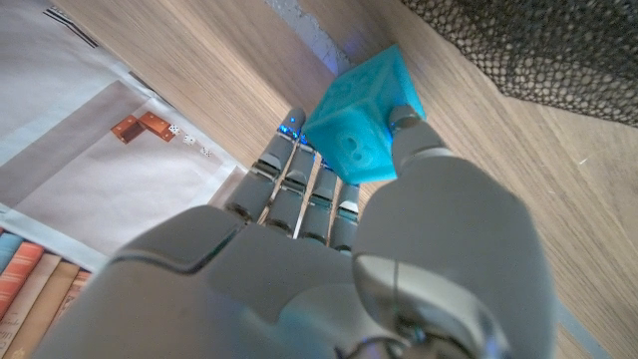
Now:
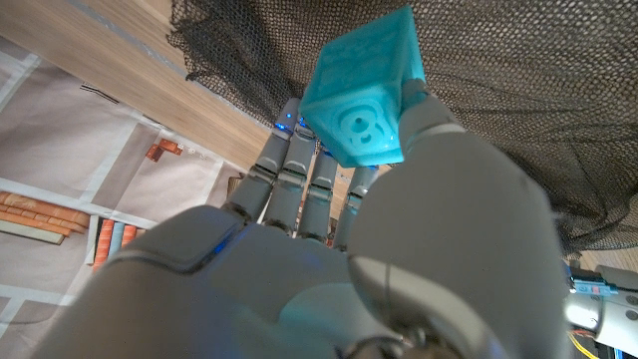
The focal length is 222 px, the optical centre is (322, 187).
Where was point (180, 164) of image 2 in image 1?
[166, 155]
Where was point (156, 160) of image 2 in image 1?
[126, 140]
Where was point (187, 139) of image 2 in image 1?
[189, 121]
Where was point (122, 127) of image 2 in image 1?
[87, 79]
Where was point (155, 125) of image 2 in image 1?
[143, 90]
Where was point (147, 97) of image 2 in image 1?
[121, 16]
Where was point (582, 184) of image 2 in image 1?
out of view
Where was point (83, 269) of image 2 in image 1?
out of view
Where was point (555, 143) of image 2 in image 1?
out of view
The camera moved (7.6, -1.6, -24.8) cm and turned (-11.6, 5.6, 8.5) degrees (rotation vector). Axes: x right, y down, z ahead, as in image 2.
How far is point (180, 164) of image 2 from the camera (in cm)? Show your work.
Same point in image 1: (166, 155)
Lens distortion: small
Corrected for the turn = (166, 155) rotated by (11.6, -5.6, -8.5) degrees = (116, 131)
Shift in x = 116 - 180 = -64 px
Pixels from centre = 116 - 322 = -206 px
Depth = (focal length × move right - pixels from centre × move ahead) / shift = (222 × 7.6 - (-206) × (-24.8)) / (-64) = (1687.2 - 5108.8) / (-64) = -3421.6 / (-64) = 53.5 cm
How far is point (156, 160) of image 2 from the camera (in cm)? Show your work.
Same point in image 1: (126, 140)
Lens distortion: small
Corrected for the turn = (126, 140) rotated by (11.6, -5.6, -8.5) degrees = (61, 120)
Shift in x = 61 - 156 = -95 px
Pixels from centre = 61 - 322 = -261 px
Depth = (focal length × move right - pixels from centre × move ahead) / shift = (222 × 7.6 - (-261) × (-24.8)) / (-95) = (1687.2 - 6472.8) / (-95) = -4785.6 / (-95) = 50.4 cm
